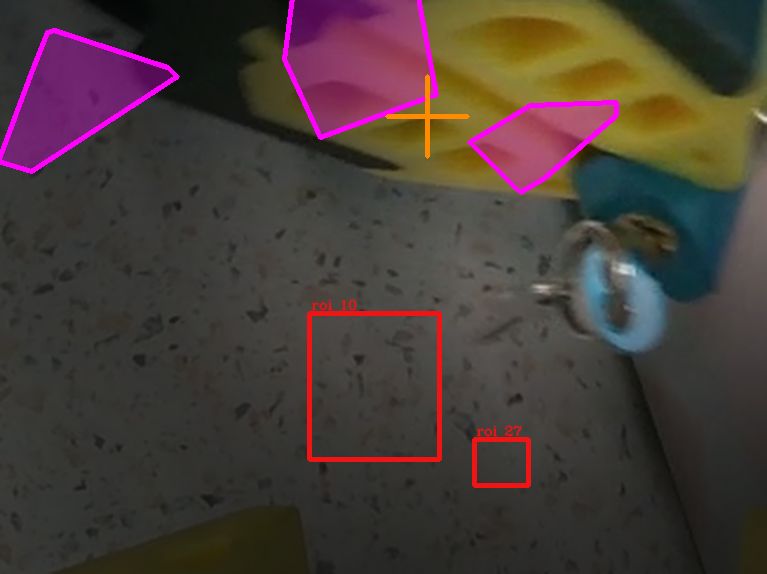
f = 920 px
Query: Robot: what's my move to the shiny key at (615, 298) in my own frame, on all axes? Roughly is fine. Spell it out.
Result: right: one centimetre / up: one centimetre / forward: three centimetres
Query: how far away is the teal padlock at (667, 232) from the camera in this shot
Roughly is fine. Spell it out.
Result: twelve centimetres
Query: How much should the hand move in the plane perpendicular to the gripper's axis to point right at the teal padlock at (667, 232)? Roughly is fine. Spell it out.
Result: right: two centimetres / up: two centimetres
